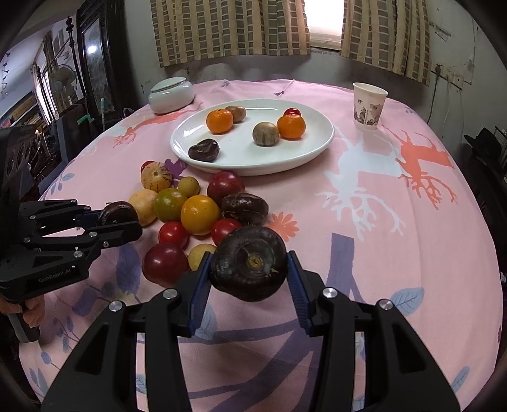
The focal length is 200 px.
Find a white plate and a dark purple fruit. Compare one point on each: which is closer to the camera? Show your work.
White plate: pixel (240, 155), depth ≈ 26.8 cm
Dark purple fruit: pixel (249, 262), depth ≈ 10.4 cm
Compare the depths: 10.4 < 26.8
Closer to the camera: dark purple fruit
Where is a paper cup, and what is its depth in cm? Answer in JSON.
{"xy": [368, 98], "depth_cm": 26.5}
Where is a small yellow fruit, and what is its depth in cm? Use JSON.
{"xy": [196, 255], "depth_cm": 15.2}
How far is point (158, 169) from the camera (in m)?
0.224
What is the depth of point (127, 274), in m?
0.162
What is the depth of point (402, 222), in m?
0.167
